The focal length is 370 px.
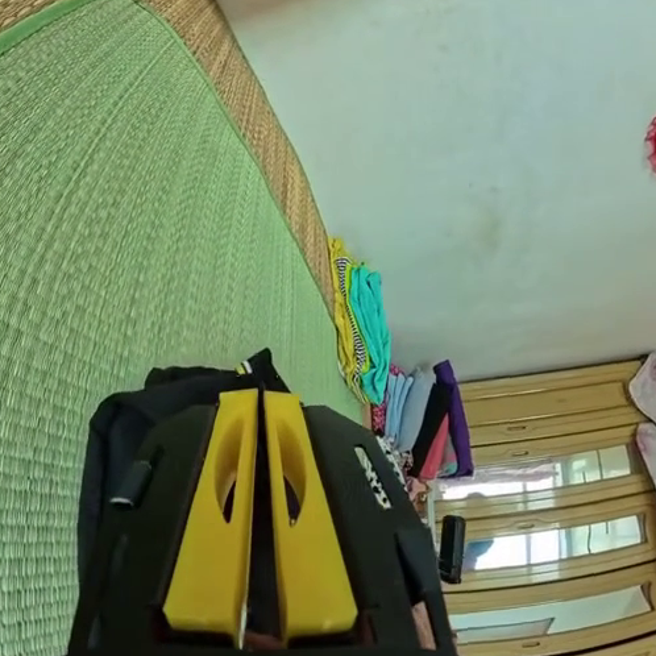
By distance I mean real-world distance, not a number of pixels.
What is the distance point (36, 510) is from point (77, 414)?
0.178 feet

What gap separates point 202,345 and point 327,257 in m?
0.685

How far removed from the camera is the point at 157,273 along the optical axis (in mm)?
254

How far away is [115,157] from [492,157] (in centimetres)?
83.6

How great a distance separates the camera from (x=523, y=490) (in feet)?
5.150

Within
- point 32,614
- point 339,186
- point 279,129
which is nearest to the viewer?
point 32,614

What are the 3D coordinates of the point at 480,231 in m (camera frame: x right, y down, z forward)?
(0.430, -0.282, 1.016)

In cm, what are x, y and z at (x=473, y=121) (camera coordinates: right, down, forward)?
(32.1, -45.0, 72.9)

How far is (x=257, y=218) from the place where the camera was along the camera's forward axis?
1.592 ft

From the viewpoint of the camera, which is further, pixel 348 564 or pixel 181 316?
pixel 181 316

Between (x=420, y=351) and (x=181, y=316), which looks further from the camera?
(x=420, y=351)

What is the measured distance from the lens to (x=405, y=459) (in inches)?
49.34

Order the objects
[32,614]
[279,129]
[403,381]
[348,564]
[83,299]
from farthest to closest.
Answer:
[403,381] → [279,129] → [83,299] → [32,614] → [348,564]

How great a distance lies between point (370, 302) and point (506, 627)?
1.604 meters

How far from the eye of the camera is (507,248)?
107.7cm

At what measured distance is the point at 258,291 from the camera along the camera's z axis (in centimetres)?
45.3

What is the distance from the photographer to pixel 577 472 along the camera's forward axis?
60.73 inches

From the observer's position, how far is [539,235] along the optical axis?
102.3 cm

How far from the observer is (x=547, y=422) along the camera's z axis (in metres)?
1.677

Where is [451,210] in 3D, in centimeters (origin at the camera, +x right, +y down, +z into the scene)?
(32.6, -31.5, 95.2)

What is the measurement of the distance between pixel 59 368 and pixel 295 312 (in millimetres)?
441

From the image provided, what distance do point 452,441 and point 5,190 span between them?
1.578 m
